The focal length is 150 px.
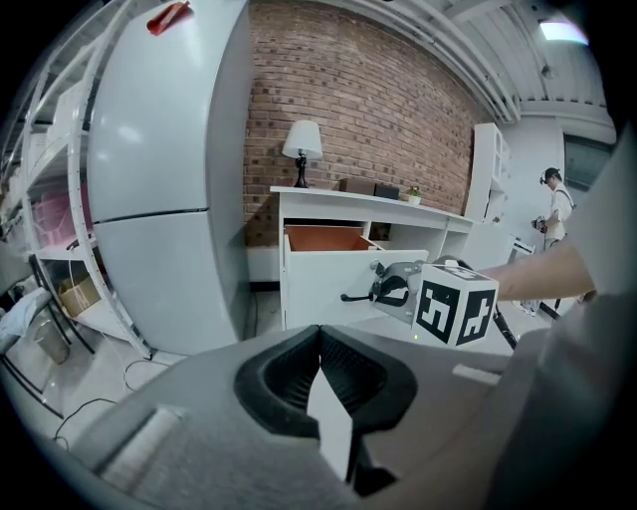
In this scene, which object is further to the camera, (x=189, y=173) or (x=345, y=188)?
(x=345, y=188)

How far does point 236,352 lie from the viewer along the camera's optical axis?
6.5 cm

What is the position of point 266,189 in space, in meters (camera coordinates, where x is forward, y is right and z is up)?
(0.887, -0.331, 0.408)

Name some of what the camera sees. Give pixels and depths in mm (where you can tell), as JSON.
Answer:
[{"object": "tall grey cabinet", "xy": [169, 180]}, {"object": "lamp", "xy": [302, 144], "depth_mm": 637}]

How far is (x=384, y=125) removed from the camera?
0.870 metres

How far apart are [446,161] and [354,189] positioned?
1212 millimetres

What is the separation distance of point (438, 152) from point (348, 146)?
98.3 cm

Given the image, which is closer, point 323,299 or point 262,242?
point 323,299

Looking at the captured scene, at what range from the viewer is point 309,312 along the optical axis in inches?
11.03

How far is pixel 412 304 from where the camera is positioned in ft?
0.616

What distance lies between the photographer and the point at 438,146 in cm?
102.8

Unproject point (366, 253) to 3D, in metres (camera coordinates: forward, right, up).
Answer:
(0.255, 0.084, 0.001)

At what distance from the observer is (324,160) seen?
2.953ft

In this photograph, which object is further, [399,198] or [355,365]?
[399,198]

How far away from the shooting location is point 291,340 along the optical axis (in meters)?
0.083

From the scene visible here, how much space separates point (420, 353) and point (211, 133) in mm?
556

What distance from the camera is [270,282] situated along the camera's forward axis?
110.1 centimetres

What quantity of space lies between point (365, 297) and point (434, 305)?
16.9cm
